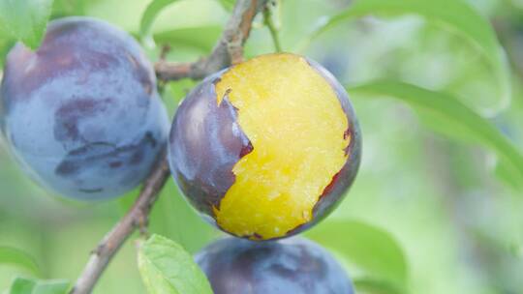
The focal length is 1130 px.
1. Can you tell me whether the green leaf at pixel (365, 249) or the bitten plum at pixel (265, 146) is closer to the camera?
the bitten plum
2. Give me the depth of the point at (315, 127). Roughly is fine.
about 28 centimeters
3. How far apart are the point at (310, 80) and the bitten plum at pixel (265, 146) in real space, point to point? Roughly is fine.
about 2 centimeters
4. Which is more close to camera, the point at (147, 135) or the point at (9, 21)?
the point at (9, 21)
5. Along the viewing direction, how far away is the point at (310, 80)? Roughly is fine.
about 29 centimeters
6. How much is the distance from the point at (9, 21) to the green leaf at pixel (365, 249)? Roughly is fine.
about 18 centimeters
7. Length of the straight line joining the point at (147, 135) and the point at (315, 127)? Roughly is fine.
about 7 centimeters
